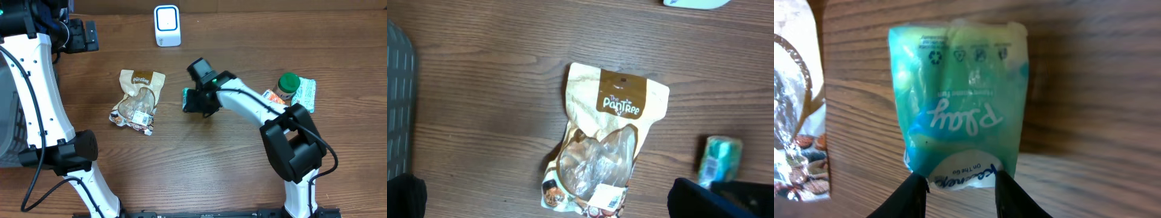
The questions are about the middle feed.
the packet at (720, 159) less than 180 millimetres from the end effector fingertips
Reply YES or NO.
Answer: NO.
